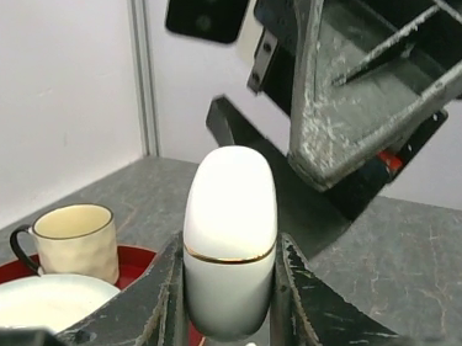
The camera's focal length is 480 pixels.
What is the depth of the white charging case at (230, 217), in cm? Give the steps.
Actual span ~ 4.8 cm
Opposite edges: (230, 147), (230, 340)
Span in the image = 340 - 147 = 193 px
Distance from the camera = focal length * actual span / span in the image = 480 * 4.8 / 193 = 11.9 cm
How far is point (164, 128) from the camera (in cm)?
102.1
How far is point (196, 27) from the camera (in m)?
0.27
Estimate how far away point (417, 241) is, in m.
0.66
